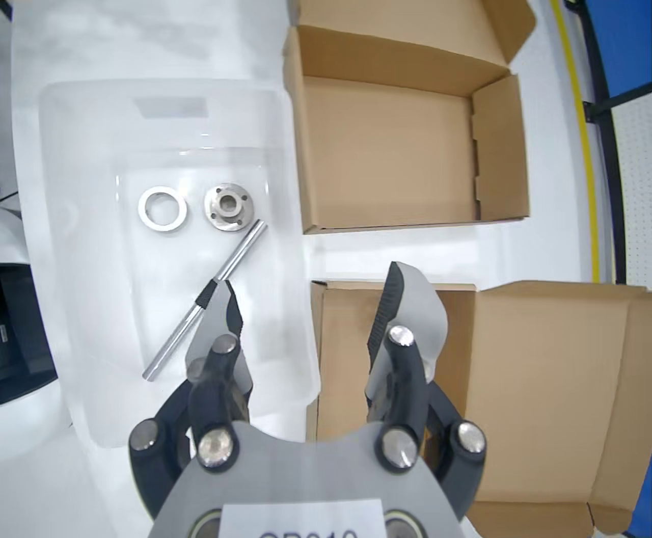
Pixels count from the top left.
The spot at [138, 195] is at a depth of 272 mm.
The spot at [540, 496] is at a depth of 304 mm.
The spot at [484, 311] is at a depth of 307 mm.
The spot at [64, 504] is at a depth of 256 mm.
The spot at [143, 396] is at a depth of 278 mm.
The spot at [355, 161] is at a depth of 336 mm.
